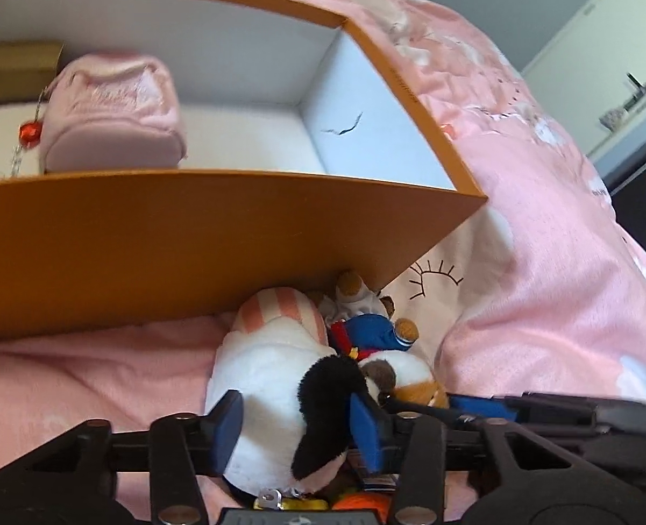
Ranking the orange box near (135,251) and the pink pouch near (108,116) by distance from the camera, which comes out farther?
the pink pouch

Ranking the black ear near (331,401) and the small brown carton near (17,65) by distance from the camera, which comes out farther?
the small brown carton

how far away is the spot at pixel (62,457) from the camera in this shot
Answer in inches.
2.7 inches

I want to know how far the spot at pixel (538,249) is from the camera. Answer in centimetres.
29.9 centimetres

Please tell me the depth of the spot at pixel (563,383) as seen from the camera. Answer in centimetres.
24.9 centimetres

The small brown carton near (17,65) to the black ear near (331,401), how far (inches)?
11.2 inches

